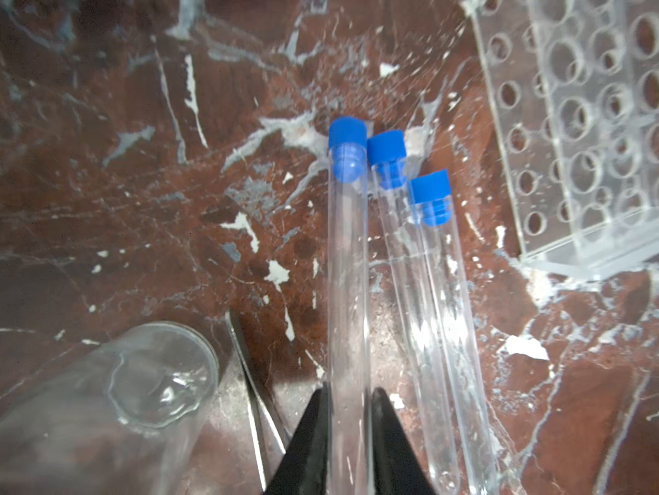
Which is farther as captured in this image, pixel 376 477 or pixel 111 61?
pixel 111 61

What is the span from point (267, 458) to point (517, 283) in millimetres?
143

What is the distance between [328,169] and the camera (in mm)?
119

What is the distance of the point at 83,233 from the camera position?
112 mm

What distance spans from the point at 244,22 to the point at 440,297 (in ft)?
0.45

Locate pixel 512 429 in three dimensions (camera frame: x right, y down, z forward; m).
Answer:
(0.098, 0.091, 0.142)

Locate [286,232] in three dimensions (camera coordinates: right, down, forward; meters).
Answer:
(-0.018, -0.006, 0.120)

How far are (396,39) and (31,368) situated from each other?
0.626ft

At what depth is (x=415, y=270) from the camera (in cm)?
12.8

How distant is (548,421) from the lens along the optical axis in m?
0.14

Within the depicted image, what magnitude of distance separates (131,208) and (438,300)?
0.14 metres

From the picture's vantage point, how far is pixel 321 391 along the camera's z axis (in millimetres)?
91

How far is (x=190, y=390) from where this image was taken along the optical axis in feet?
0.39

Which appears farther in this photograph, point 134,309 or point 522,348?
point 522,348

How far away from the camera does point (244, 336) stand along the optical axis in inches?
4.80

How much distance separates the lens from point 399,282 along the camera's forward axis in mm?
127

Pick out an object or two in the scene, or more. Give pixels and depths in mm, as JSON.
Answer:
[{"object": "blue cap", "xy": [348, 134], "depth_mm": 107}]

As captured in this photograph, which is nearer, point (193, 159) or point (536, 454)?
point (193, 159)
